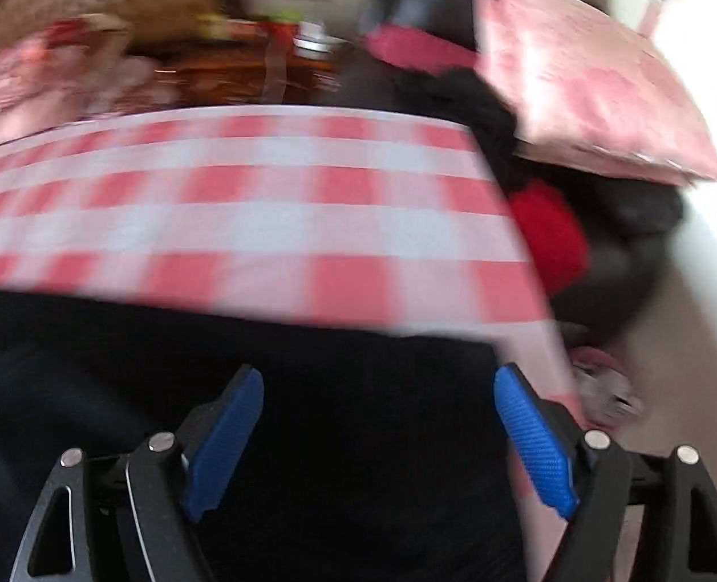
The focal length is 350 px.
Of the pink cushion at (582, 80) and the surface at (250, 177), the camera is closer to the surface at (250, 177).
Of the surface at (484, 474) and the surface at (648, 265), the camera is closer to the surface at (484, 474).
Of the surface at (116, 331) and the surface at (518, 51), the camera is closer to the surface at (116, 331).
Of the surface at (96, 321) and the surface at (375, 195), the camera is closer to the surface at (96, 321).
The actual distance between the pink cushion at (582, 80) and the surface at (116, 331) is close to 75.0 cm.
